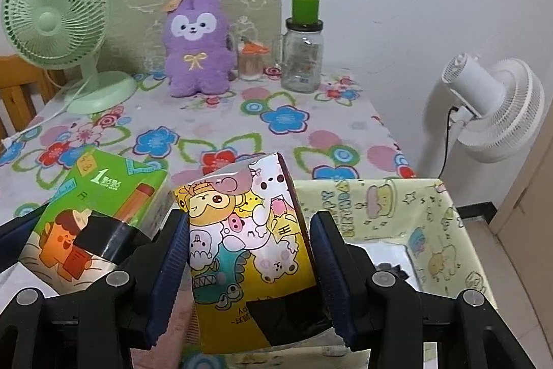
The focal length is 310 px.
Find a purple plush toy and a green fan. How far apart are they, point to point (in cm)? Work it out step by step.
Purple plush toy: at (197, 51), depth ≈ 58.5 cm
Green fan: at (59, 25), depth ≈ 43.3 cm
Offset across the image ≈ 21.9 cm
Depth offset = 58.5 - 43.3 = 15.2 cm
Straight-line distance = sqrt(offset across the image^2 + depth offset^2) = sqrt(21.9^2 + 15.2^2) = 26.7 cm
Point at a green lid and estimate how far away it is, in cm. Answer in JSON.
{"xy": [306, 10], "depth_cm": 53.5}
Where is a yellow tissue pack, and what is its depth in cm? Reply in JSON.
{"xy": [248, 234], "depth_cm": 11.3}
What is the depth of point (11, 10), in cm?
40.2
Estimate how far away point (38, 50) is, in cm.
45.1
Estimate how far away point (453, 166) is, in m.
0.97
